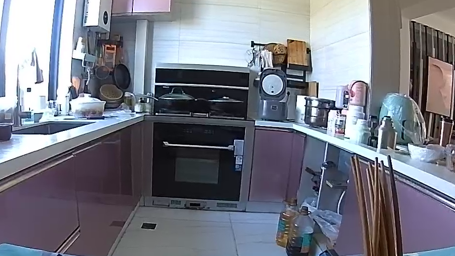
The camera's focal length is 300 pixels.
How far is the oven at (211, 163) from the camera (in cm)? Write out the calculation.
Physical size ≈ 81.9 cm
Edge pixels: (146, 160), (250, 165)
Size in pixels = √((250 − 146)² + (165 − 160)²) = 104 px
Depth = focal length × physical size / size in pixels = 300 × 81.9 / 104 = 236.2 cm
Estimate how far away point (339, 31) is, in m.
1.91
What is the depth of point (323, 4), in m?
2.14
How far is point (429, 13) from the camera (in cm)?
197.5
